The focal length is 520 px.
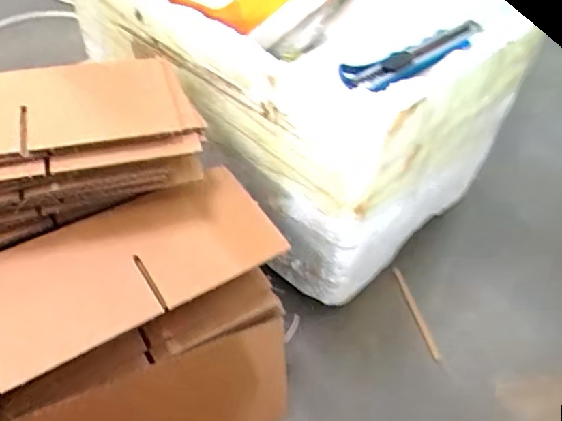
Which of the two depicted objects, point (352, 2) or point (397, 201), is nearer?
point (397, 201)

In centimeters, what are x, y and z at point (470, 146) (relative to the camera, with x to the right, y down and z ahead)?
(23.9, -8.1, 65.0)

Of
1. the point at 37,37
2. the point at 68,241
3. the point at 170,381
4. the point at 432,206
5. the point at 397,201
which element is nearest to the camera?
the point at 170,381

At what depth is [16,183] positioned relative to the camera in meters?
0.432

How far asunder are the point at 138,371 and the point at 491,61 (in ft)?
1.454

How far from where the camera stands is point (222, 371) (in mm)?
469

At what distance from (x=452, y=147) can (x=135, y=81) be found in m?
0.358

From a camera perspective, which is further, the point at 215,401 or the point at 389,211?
the point at 389,211

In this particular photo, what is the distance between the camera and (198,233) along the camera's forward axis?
49.5 centimetres

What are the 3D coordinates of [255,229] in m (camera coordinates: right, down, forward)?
(-0.024, 0.018, 0.491)

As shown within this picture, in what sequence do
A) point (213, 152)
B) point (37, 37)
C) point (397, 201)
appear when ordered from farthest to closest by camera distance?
point (37, 37) > point (213, 152) > point (397, 201)

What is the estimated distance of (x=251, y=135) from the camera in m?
0.558

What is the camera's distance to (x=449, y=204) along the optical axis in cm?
75.0

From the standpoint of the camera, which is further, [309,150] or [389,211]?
[389,211]

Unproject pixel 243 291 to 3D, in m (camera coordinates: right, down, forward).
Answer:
(-0.036, 0.078, 0.496)

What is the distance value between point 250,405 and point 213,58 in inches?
13.45

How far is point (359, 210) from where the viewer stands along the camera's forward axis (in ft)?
1.659

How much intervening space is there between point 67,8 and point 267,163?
2.705 feet

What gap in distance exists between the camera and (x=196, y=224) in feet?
1.629

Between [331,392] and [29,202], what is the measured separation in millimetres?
354

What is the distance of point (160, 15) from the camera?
0.563m

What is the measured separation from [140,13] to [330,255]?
0.347 m

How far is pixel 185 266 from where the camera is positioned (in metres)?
0.493
